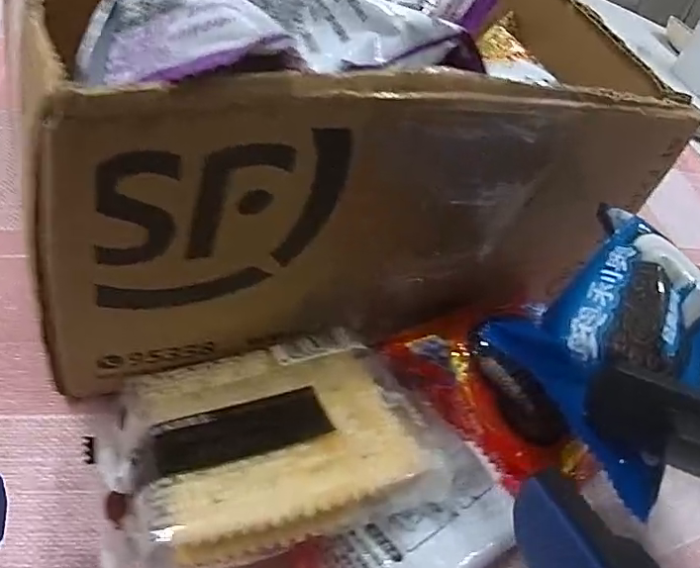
Depth-wise, of the surface at x=305, y=361 and the surface at x=297, y=218, the nearer is the surface at x=297, y=218.
The surface at x=227, y=507 has a depth from the camera of 7in.
The surface at x=272, y=273 sits 8in from the camera.
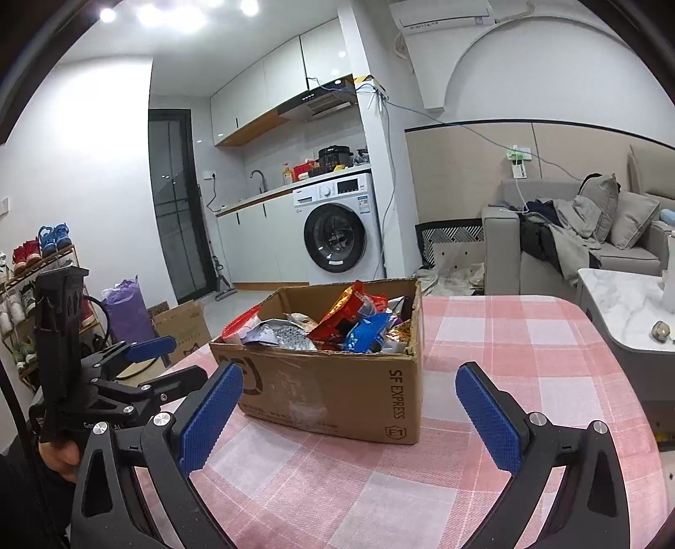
Depth-wise, of the surface at x=392, y=199 and the surface at x=413, y=175, the nearer is the surface at x=392, y=199.
The surface at x=164, y=185 has a depth from the camera of 84in.
The surface at x=147, y=187 sits 57in from the camera.
